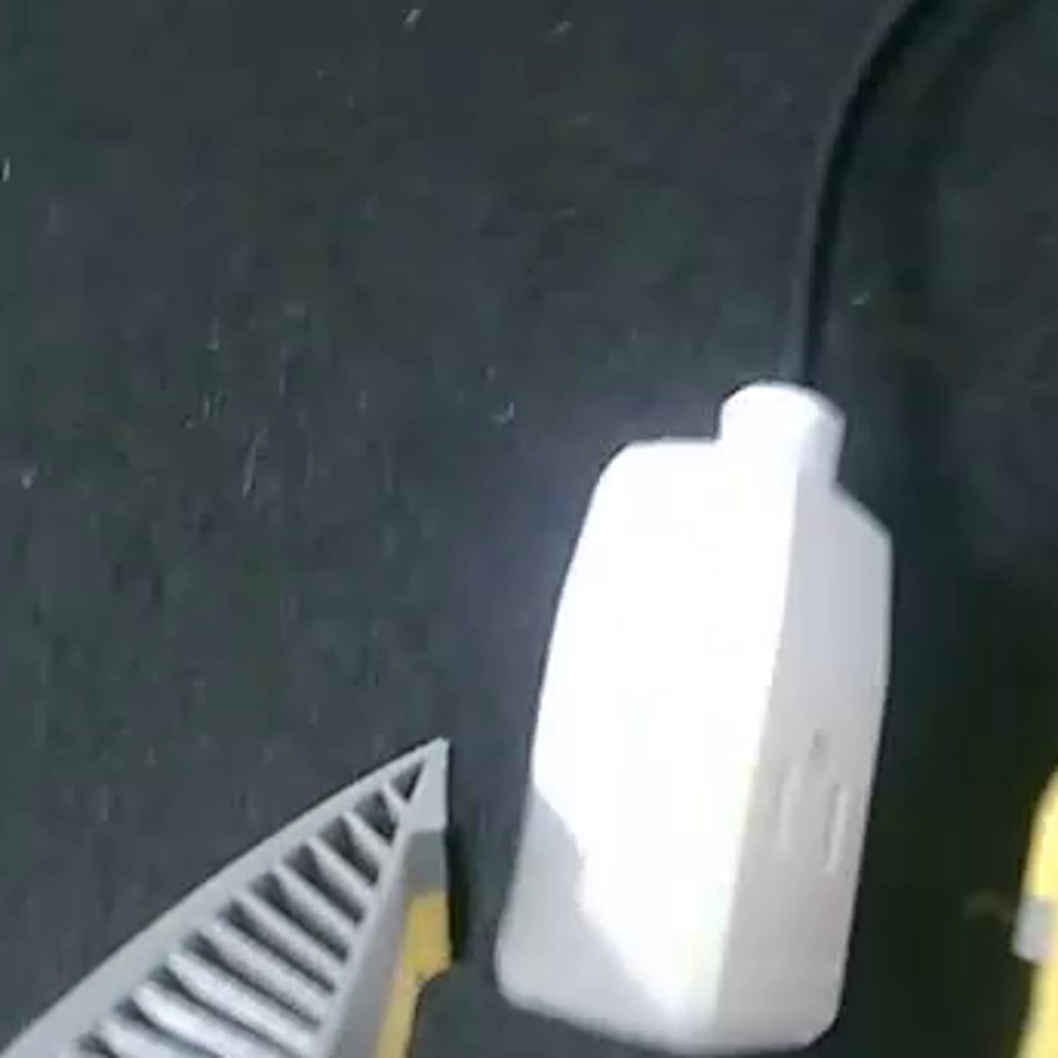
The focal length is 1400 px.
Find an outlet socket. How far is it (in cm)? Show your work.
Location: (699, 681)
Edges: (657, 1048), (756, 384)
Apparent size = √((756 − 657)² + (1048 − 384)²) = 671 px
Physical size ≈ 5.7 cm
Distance = focal length × physical size / apparent size = 1400 × 5.7 / 671 = 11.9 cm
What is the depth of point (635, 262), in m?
0.16
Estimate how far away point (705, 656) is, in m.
0.12
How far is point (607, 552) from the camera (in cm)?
12.3
